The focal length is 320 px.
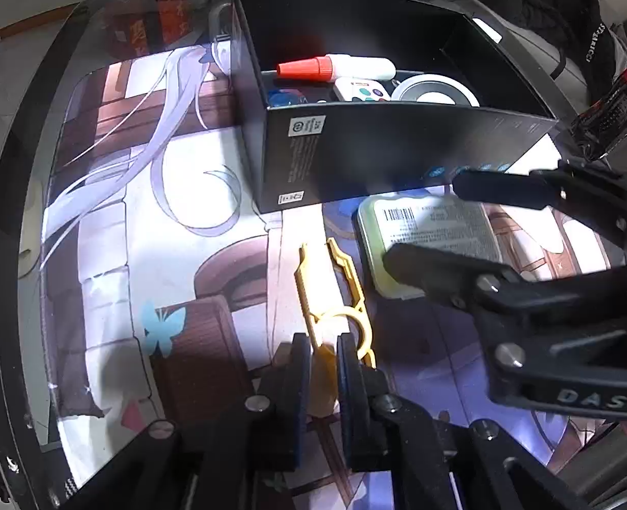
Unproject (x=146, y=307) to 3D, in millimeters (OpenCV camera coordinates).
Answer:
(-81, 25, 135)

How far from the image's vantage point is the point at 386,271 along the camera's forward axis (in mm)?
148

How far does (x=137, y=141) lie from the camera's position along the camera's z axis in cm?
16.6

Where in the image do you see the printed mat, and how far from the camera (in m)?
(121, 207), 0.150 m

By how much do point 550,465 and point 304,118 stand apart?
25.8 centimetres

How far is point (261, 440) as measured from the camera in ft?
0.22

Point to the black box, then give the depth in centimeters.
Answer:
[377,146], 12.9 centimeters

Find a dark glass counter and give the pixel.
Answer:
(20, 135)

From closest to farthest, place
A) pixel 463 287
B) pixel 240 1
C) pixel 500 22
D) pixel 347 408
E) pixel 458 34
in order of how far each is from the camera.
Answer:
pixel 347 408 < pixel 463 287 < pixel 240 1 < pixel 458 34 < pixel 500 22

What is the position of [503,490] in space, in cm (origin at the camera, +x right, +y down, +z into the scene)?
(3.8, 4.7, 4.1)

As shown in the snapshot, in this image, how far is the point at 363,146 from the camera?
0.417 feet

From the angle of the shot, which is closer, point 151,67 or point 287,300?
point 287,300

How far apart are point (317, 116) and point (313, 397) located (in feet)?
0.39

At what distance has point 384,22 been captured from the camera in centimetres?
17.2

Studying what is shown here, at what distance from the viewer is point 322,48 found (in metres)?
0.19

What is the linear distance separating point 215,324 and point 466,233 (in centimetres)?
13.9

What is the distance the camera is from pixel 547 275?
0.18 m

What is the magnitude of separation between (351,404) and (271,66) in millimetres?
210

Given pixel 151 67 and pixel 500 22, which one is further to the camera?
pixel 500 22

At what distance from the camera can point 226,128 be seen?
0.18 m
